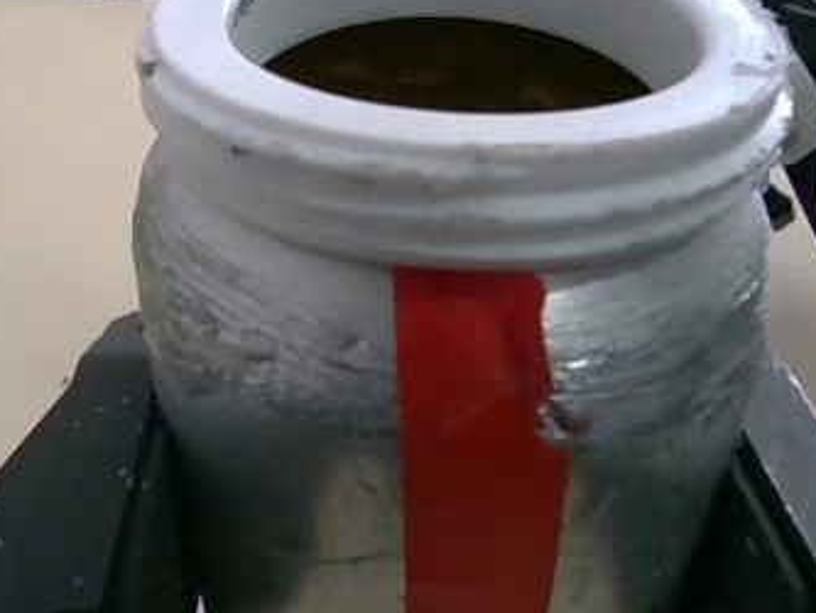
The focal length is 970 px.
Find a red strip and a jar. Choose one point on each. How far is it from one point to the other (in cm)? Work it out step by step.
Red strip: pixel (481, 476), depth ~ 5.8 cm
Jar: pixel (454, 346), depth ~ 5.6 cm
Difference in the image plane ~ 0.8 cm
Depth difference = 5.8 - 5.6 = 0.2 cm
Straight-line distance = sqrt(difference in the image plane**2 + depth difference**2) = sqrt(0.8**2 + 0.2**2) = 0.8 cm
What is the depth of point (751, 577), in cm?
6.4
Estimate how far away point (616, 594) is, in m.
0.066
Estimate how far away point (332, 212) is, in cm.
5.5
